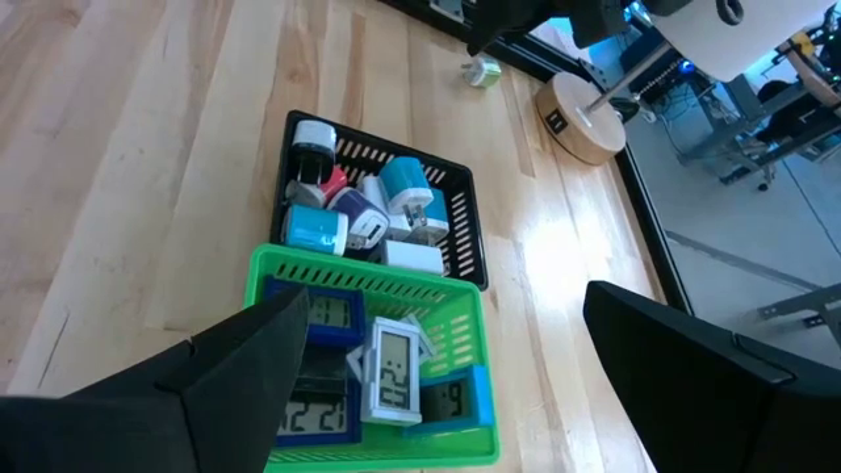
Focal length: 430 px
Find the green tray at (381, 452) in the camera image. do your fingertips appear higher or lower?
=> higher
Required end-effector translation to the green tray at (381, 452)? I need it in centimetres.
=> left 3 centimeters, down 15 centimeters and forward 10 centimeters
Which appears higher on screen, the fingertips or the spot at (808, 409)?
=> the fingertips
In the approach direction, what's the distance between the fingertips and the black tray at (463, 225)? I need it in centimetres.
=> 23 centimeters
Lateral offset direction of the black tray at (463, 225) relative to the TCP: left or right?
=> right
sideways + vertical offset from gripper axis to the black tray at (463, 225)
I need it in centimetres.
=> right 2 centimeters and down 6 centimeters
